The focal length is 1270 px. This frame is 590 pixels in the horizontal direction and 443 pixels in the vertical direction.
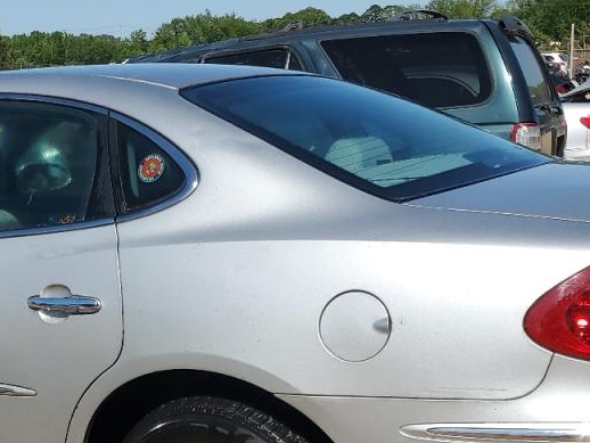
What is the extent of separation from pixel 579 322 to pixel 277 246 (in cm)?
75

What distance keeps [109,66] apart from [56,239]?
0.78 m

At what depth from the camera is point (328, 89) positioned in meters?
4.22

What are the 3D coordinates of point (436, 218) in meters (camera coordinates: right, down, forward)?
(0.34, -0.01, 3.17)

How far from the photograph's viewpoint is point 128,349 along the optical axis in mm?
3349

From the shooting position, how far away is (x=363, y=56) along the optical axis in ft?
28.4

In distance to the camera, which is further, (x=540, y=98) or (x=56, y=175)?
(x=540, y=98)

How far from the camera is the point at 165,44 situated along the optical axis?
7454 centimetres

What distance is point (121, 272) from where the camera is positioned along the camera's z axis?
340cm

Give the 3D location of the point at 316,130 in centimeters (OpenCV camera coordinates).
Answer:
(6, -26, 373)

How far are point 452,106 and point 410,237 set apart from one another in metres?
5.26

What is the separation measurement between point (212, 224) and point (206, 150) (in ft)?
0.82

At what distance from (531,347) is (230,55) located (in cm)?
615

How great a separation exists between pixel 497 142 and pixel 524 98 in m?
4.00

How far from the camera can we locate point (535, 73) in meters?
8.97

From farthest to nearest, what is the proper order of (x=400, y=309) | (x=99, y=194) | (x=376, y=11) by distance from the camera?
1. (x=376, y=11)
2. (x=99, y=194)
3. (x=400, y=309)

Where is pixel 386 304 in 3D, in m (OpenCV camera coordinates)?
(0.21, 0.20, 3.05)

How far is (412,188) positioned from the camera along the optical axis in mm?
3448

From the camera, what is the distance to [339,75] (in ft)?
28.3

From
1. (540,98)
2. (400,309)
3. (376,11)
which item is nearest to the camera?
(400,309)

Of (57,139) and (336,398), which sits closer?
(336,398)

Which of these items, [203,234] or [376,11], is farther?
[376,11]

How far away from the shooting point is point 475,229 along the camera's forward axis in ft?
10.1
